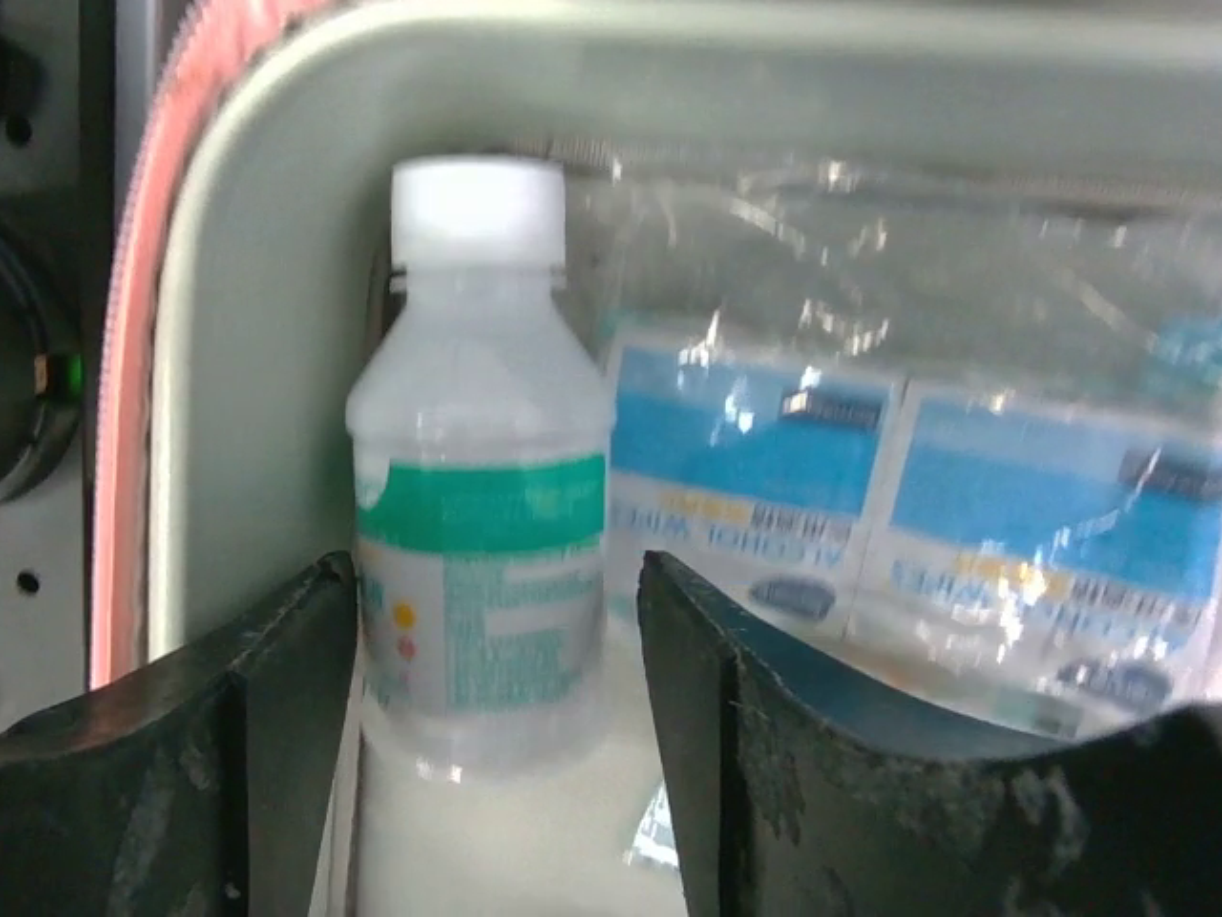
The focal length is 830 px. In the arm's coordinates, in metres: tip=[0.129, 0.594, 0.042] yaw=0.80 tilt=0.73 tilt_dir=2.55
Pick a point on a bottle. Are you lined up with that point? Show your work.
Bottle: at (478, 405)
Where the gripper would land if it went straight down: (496, 569)
Offset right in the picture ~ 0.001 m
Offset up in the picture ~ 0.030 m
Picture right, in the arm's axes = (cos(yaw), sin(yaw)) = (cos(0.80), sin(0.80)) = (0.697, 0.717)
Picture up, in the arm's axes = (-sin(yaw), cos(yaw)) = (-0.717, 0.697)
Move = offset right * picture right + offset up * picture up = 0.001 * (0.697, 0.717) + 0.030 * (-0.717, 0.697) = (-0.021, 0.022) m
New position = tip + move = (0.129, 0.594) + (-0.021, 0.022) = (0.108, 0.616) m
Length of the move = sqrt((-0.021)**2 + 0.022**2) = 0.030 m
Lined up (within 0.02 m)? 0.030 >= 0.02, so no
